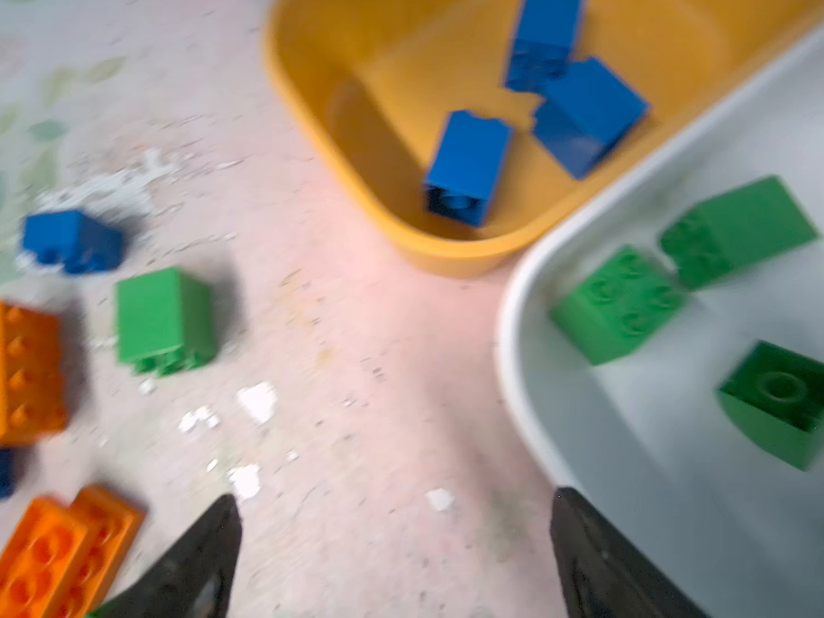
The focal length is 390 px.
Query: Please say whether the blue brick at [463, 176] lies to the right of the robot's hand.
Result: Yes.
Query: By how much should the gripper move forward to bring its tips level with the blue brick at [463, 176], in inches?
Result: In the pointing direction, the distance still to close between the jaws and the blue brick at [463, 176] is 4.9 inches.
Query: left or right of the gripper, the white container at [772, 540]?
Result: The side of the gripper that the white container at [772, 540] is on is the right.
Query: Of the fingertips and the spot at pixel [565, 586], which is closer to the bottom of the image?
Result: The spot at pixel [565, 586] is nearer the bottom of the image than the fingertips.
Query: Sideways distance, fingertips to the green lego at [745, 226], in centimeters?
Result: Measured sideways from the fingers, the position of the green lego at [745, 226] is 15.4 centimeters to the right.
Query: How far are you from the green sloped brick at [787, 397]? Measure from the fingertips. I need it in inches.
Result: The distance separating the green sloped brick at [787, 397] from the fingertips is 6.6 inches.
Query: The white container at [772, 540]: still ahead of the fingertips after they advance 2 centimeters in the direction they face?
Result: Yes.
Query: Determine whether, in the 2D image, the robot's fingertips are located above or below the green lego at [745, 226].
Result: In the 2D image, the robot's fingertips are below the green lego at [745, 226].
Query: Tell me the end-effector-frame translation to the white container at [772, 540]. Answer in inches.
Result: The fingertips will meet the white container at [772, 540] after a gripper-frame move of 6.4 inches to the right, 2.9 inches down and 1.5 inches forward.
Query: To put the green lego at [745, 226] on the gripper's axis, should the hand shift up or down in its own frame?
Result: For pointing at the green lego at [745, 226], the required vertical shift in the gripper's frame is up.
